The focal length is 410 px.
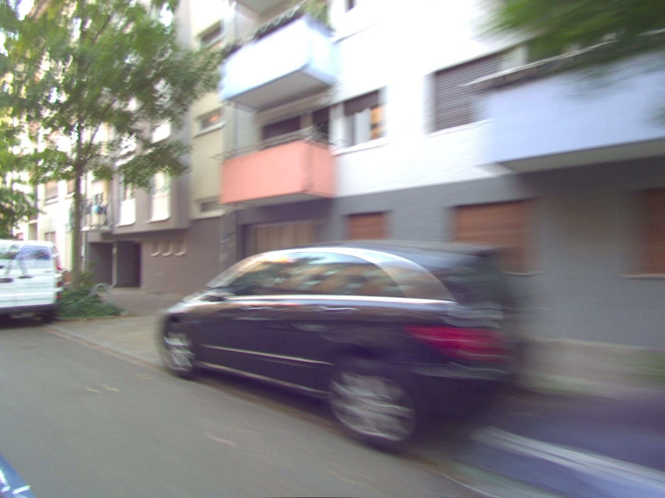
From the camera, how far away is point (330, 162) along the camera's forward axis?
9.76 m

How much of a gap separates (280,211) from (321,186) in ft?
6.94

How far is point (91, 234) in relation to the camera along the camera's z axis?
59.6ft

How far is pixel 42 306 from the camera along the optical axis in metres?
8.81

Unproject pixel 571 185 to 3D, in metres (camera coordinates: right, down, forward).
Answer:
(3.89, -1.02, 6.92)

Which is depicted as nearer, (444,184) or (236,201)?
(444,184)

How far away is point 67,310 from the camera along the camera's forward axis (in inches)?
396

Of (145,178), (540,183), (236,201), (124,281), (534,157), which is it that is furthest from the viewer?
(124,281)

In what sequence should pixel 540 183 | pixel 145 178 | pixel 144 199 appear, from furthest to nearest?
pixel 144 199 > pixel 145 178 > pixel 540 183

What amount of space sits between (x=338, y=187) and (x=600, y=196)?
5.24 m

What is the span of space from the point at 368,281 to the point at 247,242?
946cm

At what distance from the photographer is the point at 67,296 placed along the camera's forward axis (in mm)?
10831

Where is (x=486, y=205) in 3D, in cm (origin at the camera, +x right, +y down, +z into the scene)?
(286, -78, 782)

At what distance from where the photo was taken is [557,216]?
702 centimetres

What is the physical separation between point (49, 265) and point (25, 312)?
3.55 feet

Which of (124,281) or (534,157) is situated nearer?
(534,157)

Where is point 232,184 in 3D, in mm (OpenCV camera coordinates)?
(-2574, -1633, 10575)

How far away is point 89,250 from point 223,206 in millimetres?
11373

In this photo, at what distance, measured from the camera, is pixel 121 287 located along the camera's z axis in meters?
18.2

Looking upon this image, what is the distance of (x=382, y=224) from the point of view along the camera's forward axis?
922 centimetres

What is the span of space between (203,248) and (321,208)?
514 centimetres

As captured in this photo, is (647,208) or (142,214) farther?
(142,214)

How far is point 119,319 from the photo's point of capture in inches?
397
